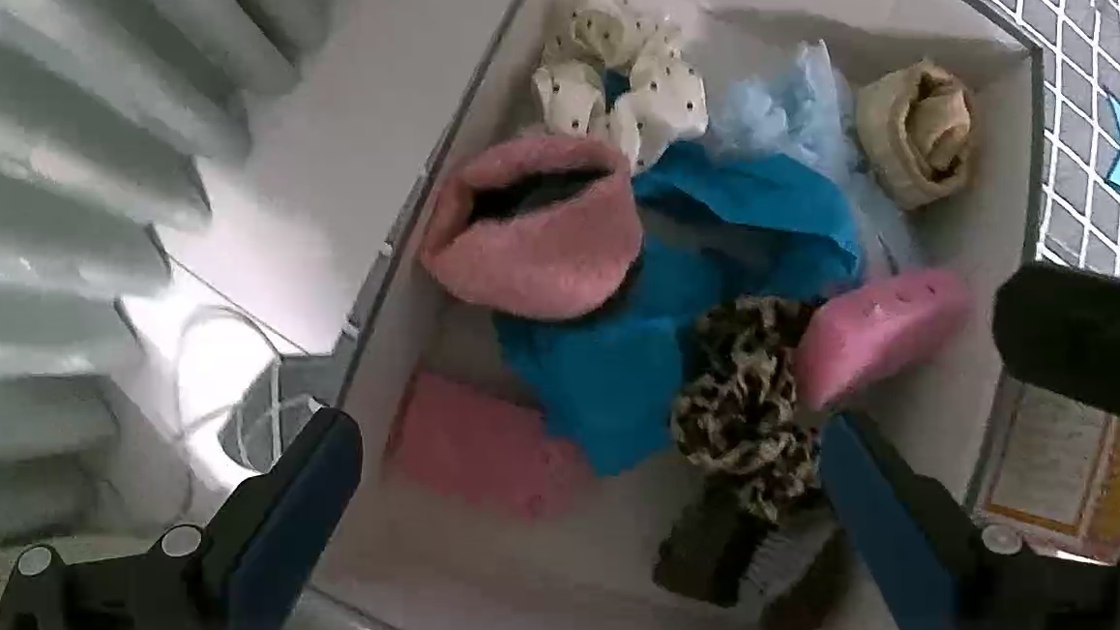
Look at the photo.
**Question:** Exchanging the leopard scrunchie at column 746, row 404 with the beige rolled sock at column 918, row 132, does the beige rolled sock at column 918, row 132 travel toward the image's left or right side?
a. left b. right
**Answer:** a.

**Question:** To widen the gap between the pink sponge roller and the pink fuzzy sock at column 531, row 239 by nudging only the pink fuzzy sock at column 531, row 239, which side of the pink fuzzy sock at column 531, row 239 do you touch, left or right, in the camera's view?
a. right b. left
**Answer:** a.

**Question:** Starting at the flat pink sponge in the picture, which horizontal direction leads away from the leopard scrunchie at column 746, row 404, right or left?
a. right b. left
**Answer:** b.

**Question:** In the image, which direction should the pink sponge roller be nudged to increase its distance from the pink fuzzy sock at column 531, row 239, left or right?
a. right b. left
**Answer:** a.

